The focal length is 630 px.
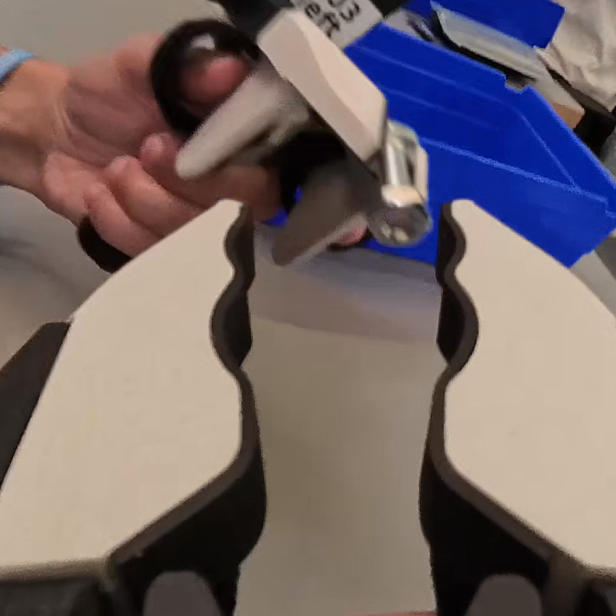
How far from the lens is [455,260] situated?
0.105m

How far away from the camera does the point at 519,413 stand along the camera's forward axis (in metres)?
0.078

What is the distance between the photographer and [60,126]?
0.268 meters

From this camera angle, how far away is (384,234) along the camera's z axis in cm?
14.9

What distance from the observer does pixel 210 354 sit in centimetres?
8.9

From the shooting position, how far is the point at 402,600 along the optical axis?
28.0 centimetres

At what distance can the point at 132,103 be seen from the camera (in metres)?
0.240

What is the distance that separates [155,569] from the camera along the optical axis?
6.8 centimetres

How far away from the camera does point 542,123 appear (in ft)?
1.863
